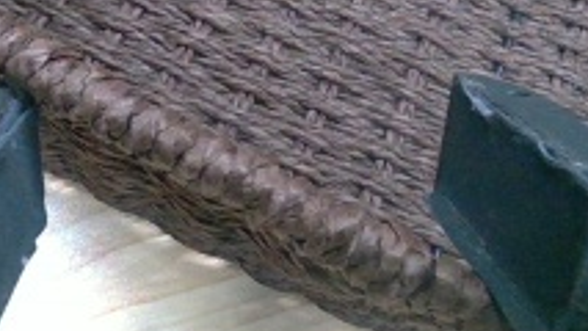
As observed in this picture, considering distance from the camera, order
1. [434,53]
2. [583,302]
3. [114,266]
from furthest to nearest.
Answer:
[434,53]
[114,266]
[583,302]

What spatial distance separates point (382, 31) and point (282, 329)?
11.1cm

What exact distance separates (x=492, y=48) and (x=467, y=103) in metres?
0.143

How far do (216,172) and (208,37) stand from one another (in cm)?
13.9

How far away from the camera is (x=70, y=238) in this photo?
18.9 cm

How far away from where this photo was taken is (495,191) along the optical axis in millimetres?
93

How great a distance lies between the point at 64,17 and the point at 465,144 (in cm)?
15.8

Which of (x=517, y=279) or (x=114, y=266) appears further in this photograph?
(x=114, y=266)

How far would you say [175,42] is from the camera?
20.8 centimetres

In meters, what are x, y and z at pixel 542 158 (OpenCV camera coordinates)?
(0.032, -0.001, 0.084)

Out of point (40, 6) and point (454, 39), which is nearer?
point (40, 6)

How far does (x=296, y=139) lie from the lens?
0.680 ft

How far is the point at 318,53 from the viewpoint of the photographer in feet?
0.713

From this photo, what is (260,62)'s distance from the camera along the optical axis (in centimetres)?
21.2

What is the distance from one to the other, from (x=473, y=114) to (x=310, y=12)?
135 millimetres

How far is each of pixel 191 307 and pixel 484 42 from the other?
0.142 metres

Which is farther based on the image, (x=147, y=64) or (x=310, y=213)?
(x=147, y=64)

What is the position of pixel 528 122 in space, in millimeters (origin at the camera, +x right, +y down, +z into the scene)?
(32, -6, 89)

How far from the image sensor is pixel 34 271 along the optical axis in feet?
0.605

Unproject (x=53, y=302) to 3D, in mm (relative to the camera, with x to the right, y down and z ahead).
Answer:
(-76, 43, 183)

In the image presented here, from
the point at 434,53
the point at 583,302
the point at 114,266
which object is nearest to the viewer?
the point at 583,302

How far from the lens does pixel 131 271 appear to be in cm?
19.0

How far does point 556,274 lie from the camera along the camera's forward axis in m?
0.083
